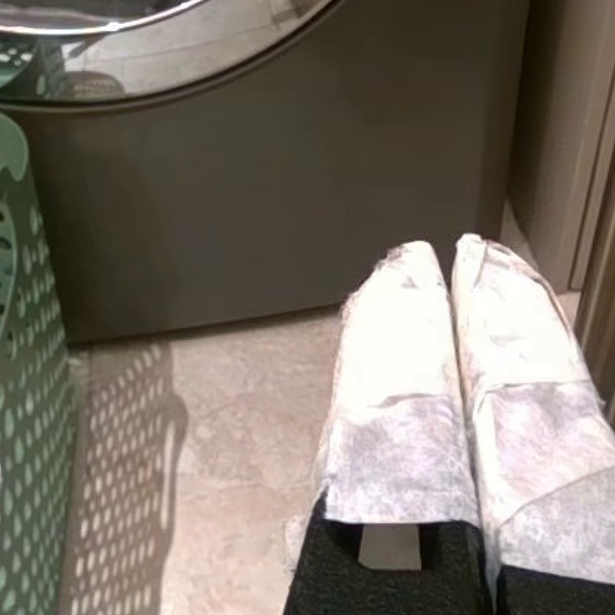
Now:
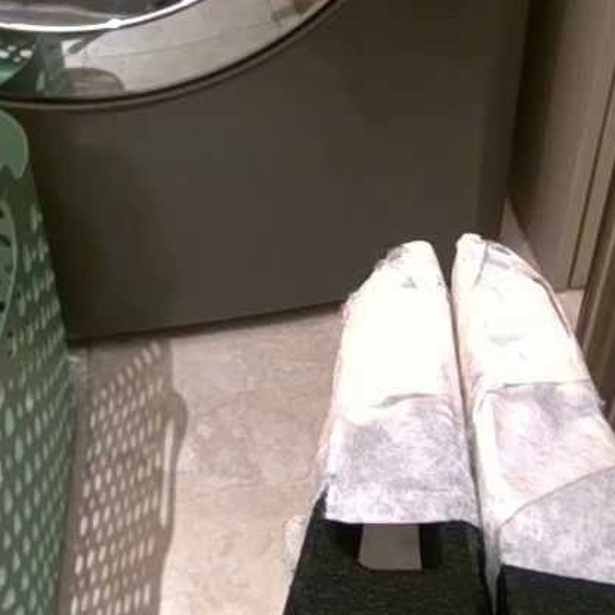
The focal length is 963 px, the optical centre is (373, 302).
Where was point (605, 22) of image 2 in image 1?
[604, 24]
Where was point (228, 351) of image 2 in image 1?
[228, 353]
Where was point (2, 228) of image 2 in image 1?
[2, 231]
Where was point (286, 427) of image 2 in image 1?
[286, 429]
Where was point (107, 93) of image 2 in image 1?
[107, 96]
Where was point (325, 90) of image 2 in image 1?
[325, 93]
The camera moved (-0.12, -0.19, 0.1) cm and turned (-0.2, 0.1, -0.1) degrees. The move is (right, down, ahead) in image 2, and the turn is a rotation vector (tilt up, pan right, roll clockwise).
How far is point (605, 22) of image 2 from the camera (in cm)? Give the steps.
Same point in image 1: (604, 24)
Lens distortion: small
Corrected for the turn = (604, 24) rotated by (0.2, -0.1, 0.1) degrees = (603, 21)
Disparity in x = 603 − 605 = -2 px, too small to triangulate
Depth ≈ 75.2 cm
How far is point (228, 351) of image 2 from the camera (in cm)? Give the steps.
Same point in image 1: (228, 353)
Lens distortion: small
Corrected for the turn = (228, 353) rotated by (0.2, -0.1, 0.1) degrees = (226, 349)
Disparity in x = 226 − 228 = -2 px, too small to triangulate
Depth ≈ 92.9 cm
